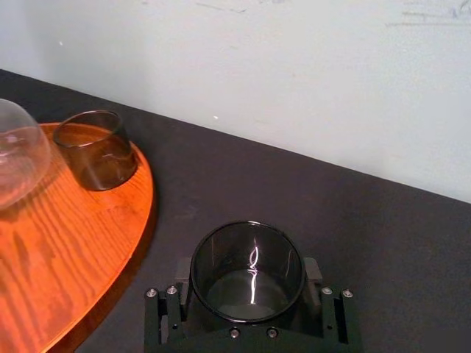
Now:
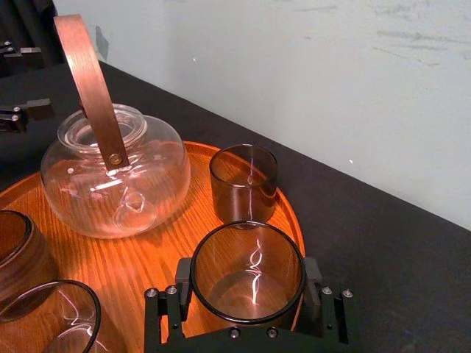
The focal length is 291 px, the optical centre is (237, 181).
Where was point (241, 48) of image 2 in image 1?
[96, 23]
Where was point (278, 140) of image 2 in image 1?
[154, 110]
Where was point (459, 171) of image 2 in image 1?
[289, 107]
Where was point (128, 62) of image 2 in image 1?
out of view
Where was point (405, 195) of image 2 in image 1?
[261, 138]
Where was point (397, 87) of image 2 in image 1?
[224, 39]
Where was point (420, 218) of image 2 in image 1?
[271, 155]
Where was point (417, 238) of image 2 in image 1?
[265, 171]
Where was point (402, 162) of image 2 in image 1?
[250, 108]
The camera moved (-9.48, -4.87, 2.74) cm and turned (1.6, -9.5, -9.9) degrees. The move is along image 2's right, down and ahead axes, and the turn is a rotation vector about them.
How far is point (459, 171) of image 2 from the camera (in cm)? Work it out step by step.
In image 1: (289, 107)
Lens distortion: small
Without the rotation = (289, 107) rotated by (-1.6, 9.5, 9.9) degrees = (352, 127)
Disparity in x = 352 - 459 = -107 px
Pixels from centre = 352 - 237 = 115 px
Depth = (focal length * move right - pixels from centre * move ahead) / disparity = (291 * (-9.48) - 115 * 2.74) / (-107) = (-2758.68 - 315.1) / (-107) = -3073.78 / (-107) = 28.7 cm
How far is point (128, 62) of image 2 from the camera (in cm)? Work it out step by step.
In image 1: out of view, so can't triangulate
Depth ~ 66.2 cm
